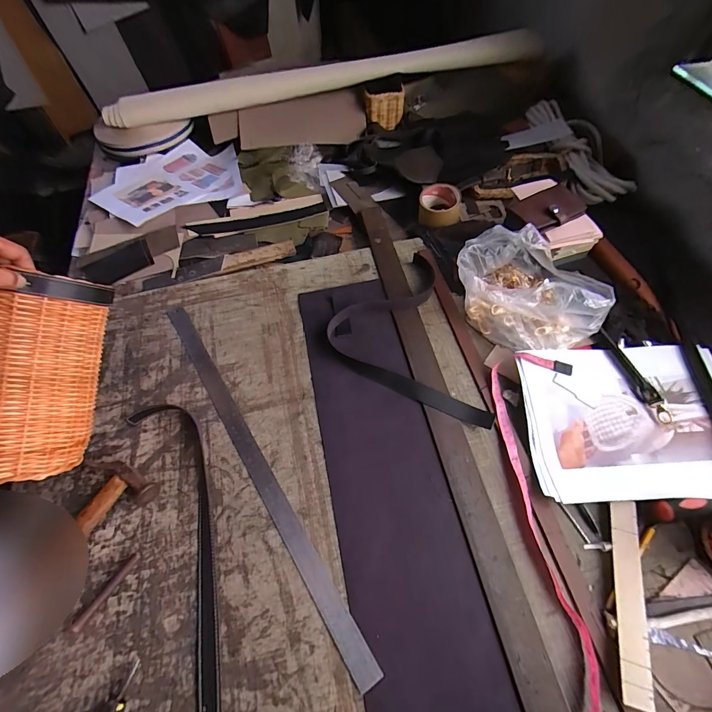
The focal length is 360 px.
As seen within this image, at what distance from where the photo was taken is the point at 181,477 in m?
0.52

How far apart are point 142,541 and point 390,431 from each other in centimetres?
36.8

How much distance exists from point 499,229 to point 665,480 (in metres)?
0.43

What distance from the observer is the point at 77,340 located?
0.46 metres

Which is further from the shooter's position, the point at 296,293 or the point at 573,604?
the point at 296,293

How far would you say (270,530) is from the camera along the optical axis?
47.3 cm

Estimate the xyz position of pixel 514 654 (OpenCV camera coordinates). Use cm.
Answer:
(17.5, 33.0, 39.3)

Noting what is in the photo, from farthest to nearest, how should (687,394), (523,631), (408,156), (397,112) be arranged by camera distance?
(397,112) → (408,156) → (687,394) → (523,631)

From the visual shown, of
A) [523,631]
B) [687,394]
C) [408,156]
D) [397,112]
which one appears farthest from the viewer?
[397,112]

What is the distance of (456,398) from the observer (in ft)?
1.82

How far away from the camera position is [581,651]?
401mm

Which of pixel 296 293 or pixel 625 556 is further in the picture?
pixel 296 293

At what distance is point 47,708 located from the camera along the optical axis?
1.309 feet

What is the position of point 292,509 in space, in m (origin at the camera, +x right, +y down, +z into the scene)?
(-0.087, 0.210, 0.485)

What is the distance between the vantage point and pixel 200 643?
42.1 centimetres

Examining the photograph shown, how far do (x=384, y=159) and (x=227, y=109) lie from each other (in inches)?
18.34

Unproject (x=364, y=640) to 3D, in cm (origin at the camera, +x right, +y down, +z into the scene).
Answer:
(1.0, 33.1, 41.3)

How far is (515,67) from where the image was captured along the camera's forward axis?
1017 mm

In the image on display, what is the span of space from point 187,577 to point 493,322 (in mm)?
575

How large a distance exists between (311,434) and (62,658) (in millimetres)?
386

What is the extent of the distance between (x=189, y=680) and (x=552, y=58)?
4.865ft

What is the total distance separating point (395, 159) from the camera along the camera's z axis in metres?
0.88
